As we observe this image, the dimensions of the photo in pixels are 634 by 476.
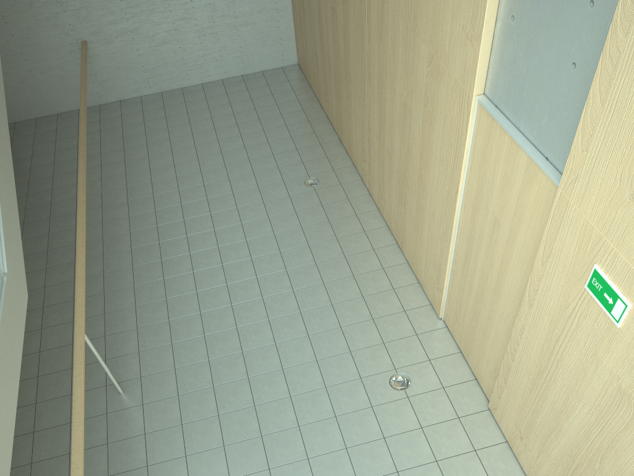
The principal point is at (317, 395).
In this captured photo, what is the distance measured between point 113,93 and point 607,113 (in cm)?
804

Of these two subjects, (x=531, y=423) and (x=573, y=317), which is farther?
(x=531, y=423)

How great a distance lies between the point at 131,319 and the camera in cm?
535

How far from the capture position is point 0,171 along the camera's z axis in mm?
3638

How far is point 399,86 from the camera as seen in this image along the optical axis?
177 inches

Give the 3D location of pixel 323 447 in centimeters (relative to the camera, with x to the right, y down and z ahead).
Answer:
(5, 42, 430)

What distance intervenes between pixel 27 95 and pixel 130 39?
5.78ft

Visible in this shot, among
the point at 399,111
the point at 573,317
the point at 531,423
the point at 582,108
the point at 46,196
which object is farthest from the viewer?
the point at 46,196

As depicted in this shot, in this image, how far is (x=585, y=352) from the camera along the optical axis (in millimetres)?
2869

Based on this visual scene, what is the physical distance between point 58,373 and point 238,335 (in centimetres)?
174

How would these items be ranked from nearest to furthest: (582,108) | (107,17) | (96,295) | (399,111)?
(582,108), (399,111), (96,295), (107,17)

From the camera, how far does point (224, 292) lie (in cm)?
547

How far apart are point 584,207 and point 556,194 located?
0.78 feet

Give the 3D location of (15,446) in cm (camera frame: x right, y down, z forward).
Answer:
(-261, 44, 456)

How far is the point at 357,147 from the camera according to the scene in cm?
626

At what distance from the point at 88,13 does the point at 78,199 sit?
402 centimetres

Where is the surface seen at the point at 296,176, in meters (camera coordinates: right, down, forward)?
(-0.26, -2.74, 6.58)

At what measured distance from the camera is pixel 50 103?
7968mm

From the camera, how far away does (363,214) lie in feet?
19.8

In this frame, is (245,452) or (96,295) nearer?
(245,452)

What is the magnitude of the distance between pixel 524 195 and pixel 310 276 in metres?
2.71

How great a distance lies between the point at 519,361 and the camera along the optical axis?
3636 millimetres

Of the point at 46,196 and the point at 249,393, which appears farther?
the point at 46,196
